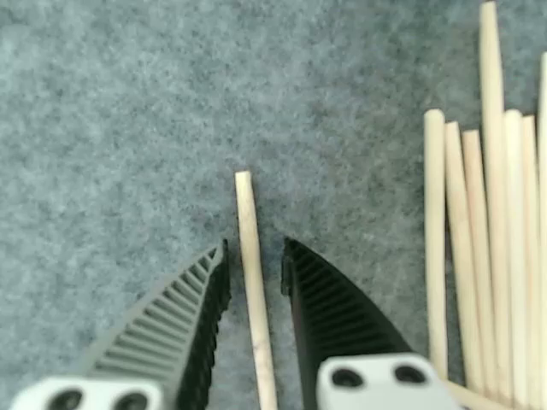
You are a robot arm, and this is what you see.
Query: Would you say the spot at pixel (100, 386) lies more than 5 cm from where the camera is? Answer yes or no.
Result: yes
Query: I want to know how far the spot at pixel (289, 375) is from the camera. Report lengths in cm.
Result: approx. 12.8 cm
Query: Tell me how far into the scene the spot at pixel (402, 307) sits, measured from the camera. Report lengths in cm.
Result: approx. 13.0 cm
